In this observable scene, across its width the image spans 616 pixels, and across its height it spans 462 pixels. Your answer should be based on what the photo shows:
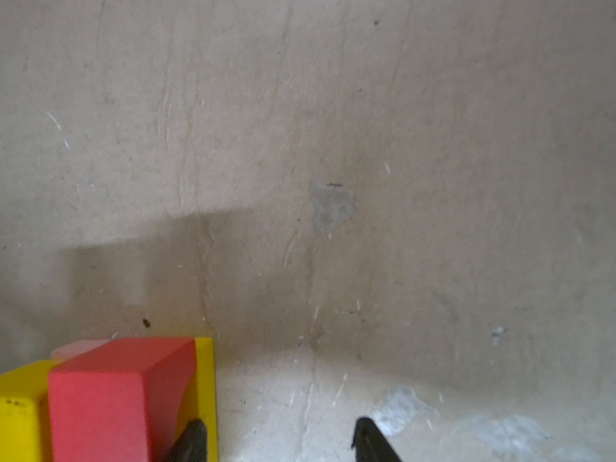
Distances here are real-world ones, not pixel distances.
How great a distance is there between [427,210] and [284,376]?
2.91 inches

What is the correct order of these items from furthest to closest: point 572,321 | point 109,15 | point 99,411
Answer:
point 109,15
point 572,321
point 99,411

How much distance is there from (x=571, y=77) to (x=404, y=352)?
0.314ft

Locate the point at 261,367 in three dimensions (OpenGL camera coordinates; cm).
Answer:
(-1.7, -4.8, -11.9)

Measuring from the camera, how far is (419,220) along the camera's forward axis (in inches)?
4.56

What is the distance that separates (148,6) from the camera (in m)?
0.13

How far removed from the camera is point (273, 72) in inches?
4.83

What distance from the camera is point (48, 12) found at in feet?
0.44

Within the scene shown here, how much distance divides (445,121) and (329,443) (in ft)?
0.36

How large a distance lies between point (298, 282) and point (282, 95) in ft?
0.21

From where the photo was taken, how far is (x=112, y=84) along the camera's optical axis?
5.09 inches

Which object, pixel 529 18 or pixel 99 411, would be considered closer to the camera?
pixel 99 411

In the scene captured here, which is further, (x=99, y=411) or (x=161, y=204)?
(x=161, y=204)

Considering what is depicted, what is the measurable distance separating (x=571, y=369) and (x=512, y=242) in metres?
0.04

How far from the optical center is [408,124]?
0.12 meters

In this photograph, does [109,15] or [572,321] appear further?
[109,15]

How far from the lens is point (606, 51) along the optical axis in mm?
112

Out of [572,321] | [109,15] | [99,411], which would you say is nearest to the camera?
[99,411]

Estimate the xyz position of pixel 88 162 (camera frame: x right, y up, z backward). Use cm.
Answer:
(-9.0, 2.6, -12.9)

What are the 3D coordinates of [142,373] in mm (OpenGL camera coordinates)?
(-42, -33, -78)

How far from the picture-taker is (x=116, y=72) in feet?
0.42

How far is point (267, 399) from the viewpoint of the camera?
0.12 meters

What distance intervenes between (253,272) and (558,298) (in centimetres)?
9.9
